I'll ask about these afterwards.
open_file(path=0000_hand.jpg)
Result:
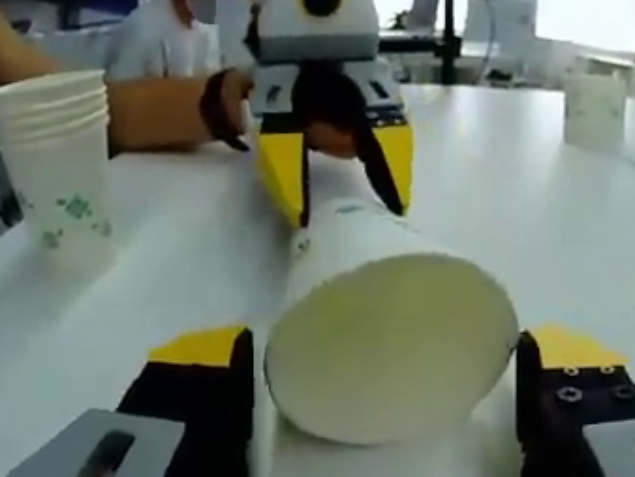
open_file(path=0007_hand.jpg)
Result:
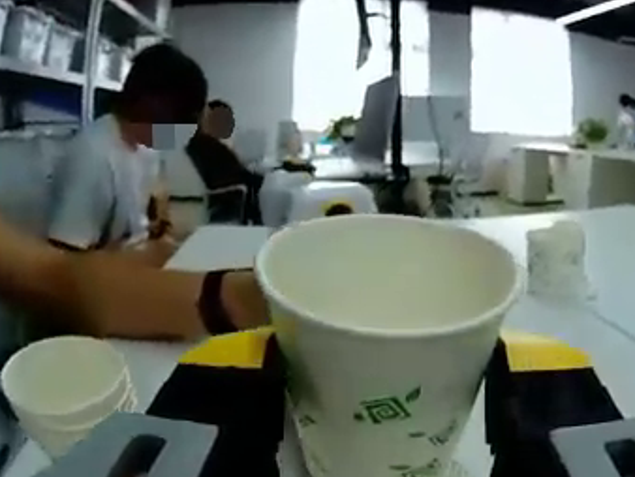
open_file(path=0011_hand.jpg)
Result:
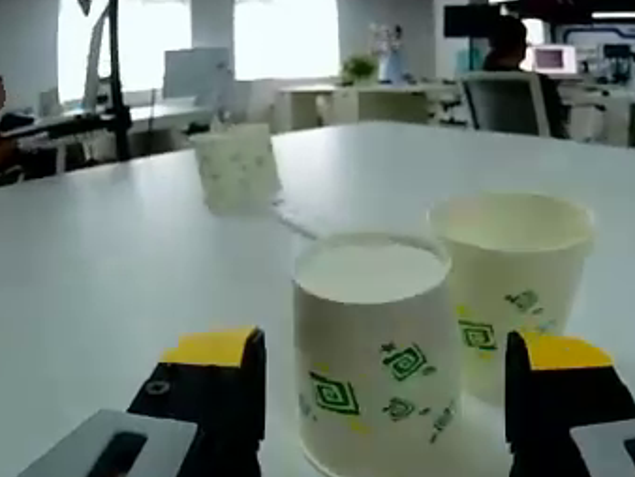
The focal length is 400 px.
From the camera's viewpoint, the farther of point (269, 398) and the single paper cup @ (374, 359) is point (269, 398).
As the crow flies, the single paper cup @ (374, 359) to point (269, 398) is 92 mm.
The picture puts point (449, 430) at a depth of 132 mm.
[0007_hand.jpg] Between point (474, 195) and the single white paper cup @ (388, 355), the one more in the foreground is the single white paper cup @ (388, 355).
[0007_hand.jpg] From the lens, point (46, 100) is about 2098 mm away.
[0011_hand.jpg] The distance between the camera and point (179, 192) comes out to 533 mm.
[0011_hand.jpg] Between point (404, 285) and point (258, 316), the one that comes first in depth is point (404, 285).
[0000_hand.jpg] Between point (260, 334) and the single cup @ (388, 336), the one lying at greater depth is point (260, 334).
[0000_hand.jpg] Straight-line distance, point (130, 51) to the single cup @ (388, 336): 1057 mm.
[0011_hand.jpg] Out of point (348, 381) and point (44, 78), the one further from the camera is point (44, 78).
